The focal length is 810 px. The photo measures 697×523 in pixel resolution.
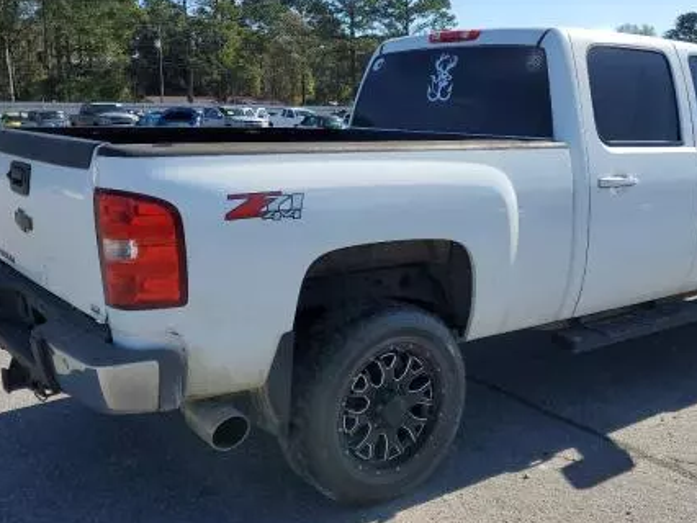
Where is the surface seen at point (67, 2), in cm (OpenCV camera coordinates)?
(-2443, -2262, 7214)

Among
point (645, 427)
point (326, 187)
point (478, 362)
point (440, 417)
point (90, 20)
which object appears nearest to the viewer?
point (326, 187)

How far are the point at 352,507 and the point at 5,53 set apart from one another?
262 ft

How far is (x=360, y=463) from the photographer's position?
3.49 meters

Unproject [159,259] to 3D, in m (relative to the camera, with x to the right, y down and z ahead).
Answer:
(-0.65, -0.01, 2.81)

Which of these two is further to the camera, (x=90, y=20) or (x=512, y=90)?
(x=90, y=20)

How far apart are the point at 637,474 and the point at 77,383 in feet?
8.59

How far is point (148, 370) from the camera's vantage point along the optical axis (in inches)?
112

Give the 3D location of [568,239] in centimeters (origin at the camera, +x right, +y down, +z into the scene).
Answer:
(108, -11, 393)

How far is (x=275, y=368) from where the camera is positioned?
3.19m

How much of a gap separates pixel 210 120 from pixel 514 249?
3177cm

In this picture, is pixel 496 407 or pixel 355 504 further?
pixel 496 407

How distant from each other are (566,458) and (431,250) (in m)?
1.35

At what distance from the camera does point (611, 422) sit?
4512 mm

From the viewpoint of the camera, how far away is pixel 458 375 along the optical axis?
12.2ft

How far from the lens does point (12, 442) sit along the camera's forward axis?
428cm

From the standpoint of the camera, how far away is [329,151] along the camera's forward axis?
320 centimetres

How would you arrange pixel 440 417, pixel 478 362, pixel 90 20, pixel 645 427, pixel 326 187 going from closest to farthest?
pixel 326 187 → pixel 440 417 → pixel 645 427 → pixel 478 362 → pixel 90 20

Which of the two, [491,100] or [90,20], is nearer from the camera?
[491,100]

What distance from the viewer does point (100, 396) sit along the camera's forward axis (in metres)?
2.85

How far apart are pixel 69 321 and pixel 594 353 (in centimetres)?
388

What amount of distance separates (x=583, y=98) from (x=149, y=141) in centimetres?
229

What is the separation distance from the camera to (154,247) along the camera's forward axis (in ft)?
9.19
